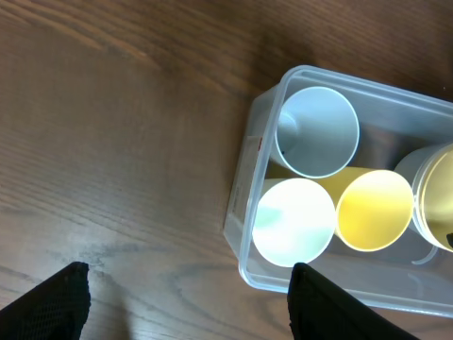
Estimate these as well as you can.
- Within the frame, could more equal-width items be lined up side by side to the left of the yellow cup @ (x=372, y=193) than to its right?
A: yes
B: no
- A: yes
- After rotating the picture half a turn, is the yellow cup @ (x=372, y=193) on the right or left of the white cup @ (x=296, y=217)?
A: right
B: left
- B: left
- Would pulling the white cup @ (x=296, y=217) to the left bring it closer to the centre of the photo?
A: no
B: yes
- B: yes
